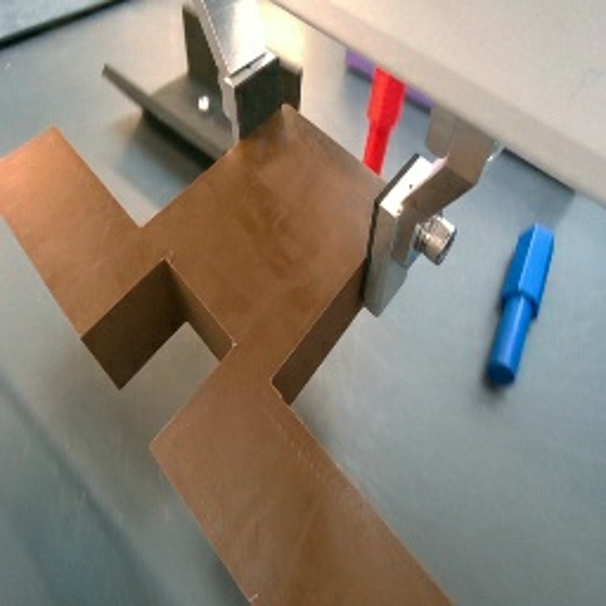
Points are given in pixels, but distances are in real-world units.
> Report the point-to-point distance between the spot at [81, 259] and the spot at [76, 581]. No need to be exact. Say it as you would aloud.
Ten centimetres
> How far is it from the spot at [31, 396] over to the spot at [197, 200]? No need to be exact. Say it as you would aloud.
Thirteen centimetres
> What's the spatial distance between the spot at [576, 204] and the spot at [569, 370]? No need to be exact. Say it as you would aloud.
Fourteen centimetres
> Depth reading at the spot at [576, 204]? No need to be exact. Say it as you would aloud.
Thirty centimetres
